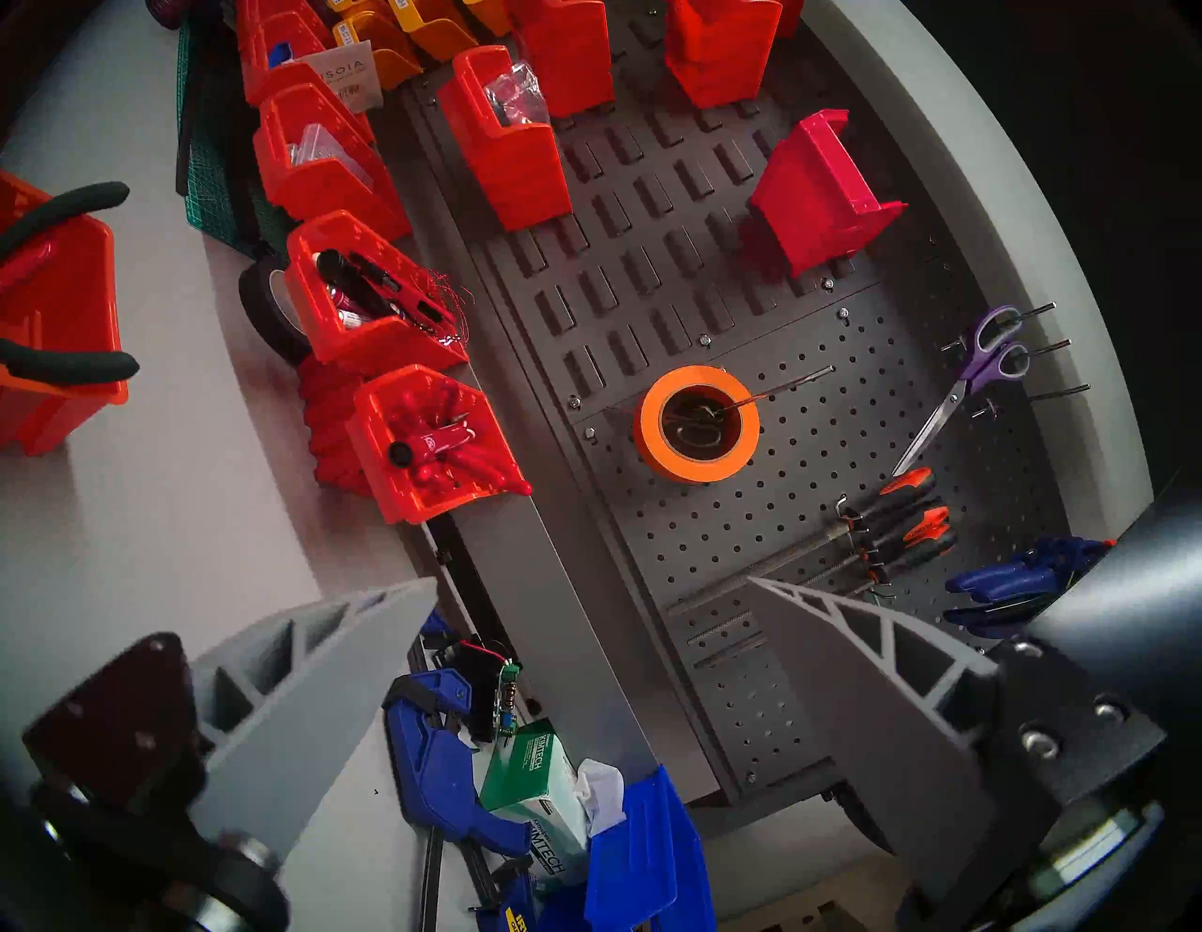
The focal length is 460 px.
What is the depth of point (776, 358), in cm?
47.4
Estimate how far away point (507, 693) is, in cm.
44.3
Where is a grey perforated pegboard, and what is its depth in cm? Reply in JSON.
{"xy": [611, 289], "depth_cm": 48.3}
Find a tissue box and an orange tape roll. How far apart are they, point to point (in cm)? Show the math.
Tissue box: pixel (532, 778), depth ≈ 39.3 cm
Orange tape roll: pixel (690, 445), depth ≈ 43.8 cm
Gap in the image plane ≈ 34.2 cm
Depth gap = 43.8 - 39.3 = 4.5 cm
Distance = sqrt(gap in the image plane^2 + depth gap^2) = sqrt(34.2^2 + 4.5^2) = 34.5 cm
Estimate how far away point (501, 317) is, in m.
0.493
